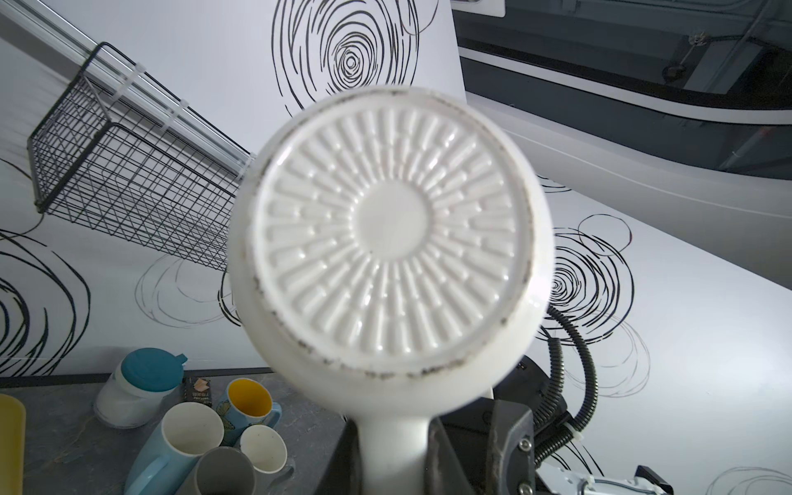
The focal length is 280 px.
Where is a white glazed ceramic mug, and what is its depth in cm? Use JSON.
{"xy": [392, 231], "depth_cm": 7.3}
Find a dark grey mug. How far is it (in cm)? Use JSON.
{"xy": [224, 473], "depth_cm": 37.2}
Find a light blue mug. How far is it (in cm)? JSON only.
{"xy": [188, 432], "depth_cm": 38.4}
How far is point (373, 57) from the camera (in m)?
0.541
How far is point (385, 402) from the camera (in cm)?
6.3
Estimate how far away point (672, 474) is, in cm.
58.2
